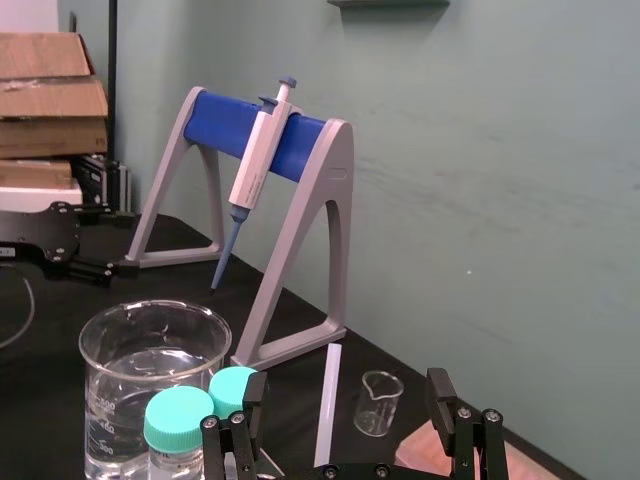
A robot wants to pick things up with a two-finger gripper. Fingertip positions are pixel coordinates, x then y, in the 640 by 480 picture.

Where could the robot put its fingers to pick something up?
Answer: [[346, 396], [405, 419]]

